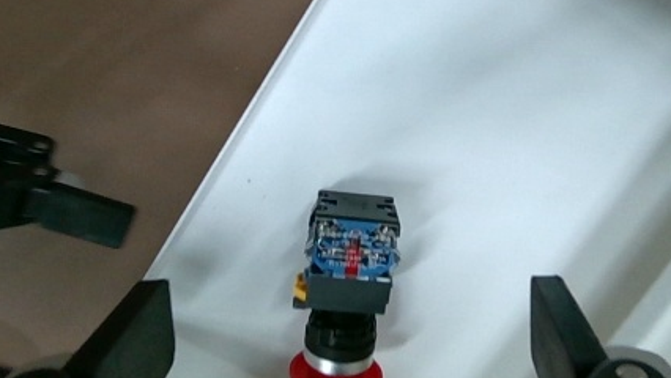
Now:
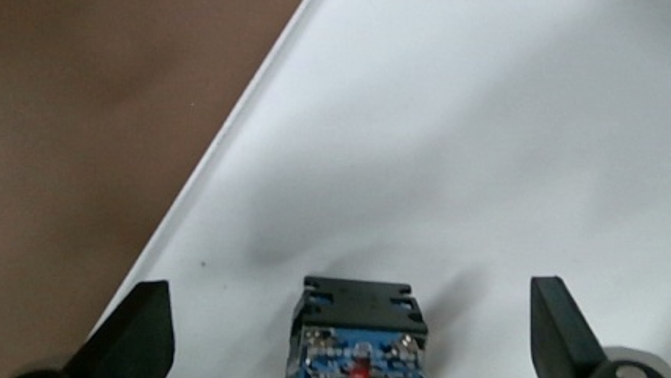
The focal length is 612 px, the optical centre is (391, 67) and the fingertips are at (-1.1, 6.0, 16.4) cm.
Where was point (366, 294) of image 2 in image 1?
[361, 201]
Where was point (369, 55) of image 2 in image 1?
[361, 36]
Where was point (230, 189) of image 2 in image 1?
[267, 129]
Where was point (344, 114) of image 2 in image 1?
[344, 77]
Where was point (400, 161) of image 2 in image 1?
[386, 108]
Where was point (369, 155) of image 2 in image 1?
[363, 104]
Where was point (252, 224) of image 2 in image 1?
[282, 154]
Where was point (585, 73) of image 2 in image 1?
[521, 46]
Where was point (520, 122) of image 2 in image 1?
[473, 80]
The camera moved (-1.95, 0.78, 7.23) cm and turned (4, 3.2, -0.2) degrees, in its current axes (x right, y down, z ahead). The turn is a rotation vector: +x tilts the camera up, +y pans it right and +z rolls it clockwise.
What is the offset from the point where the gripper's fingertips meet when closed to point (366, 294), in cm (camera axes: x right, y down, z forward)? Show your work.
Same point in image 1: (361, 201)
Lens distortion: small
Without the rotation = (361, 201) rotated by (-4, -3.2, 0.2) degrees = (325, 247)
Parallax in y = 247 − 294 = -47 px
Pixels from centre = 247 − 67 = 180 px
Depth = (focal length × move down − pixels from centre × move ahead) / parallax = (612 × 0.78 − 180 × 7.23) / (-47) = (477.36 − 1301.4) / (-47) = -824.04 / (-47) = 17.5 cm
Right of the camera = (x − centre x) × depth / focal length = (366 − 391) × 17.5 / 612 = -0.7 cm
Down from the camera = (y − centre y) × depth / focal length = (294 − 67) × 17.5 / 612 = 6.5 cm
From the fingertips = (right, down, depth) − fingertips = (-0.7, 6.5, 17.5) − (-1.1, 6.0, 16.4) = (0.4, 0.5, 1.1) cm
If I closed now, would that point be between the fingertips? maybe
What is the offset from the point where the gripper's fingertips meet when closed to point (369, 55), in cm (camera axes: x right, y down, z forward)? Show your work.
Same point in image 1: (361, 36)
Lens distortion: small
Without the rotation = (361, 36) rotated by (-4, -3.2, 0.2) degrees = (327, 79)
Parallax in x = 327 − 369 = -42 px
Pixels from centre = 327 − 391 = -64 px
Depth = (focal length × move right − pixels from centre × move ahead) / parallax = (612 × (-1.95) − (-64) × 7.23) / (-42) = (-1193.4 − (-462.72)) / (-42) = -730.68 / (-42) = 17.4 cm
Right of the camera = (x − centre x) × depth / focal length = (369 − 391) × 17.4 / 612 = -0.6 cm
Down from the camera = (y − centre y) × depth / focal length = (55 − 67) × 17.4 / 612 = -0.3 cm
From the fingertips = (right, down, depth) − fingertips = (-0.6, -0.3, 17.4) − (-1.1, 6.0, 16.4) = (0.5, -6.3, 1.0) cm
If I closed now, would that point be between the fingertips? no
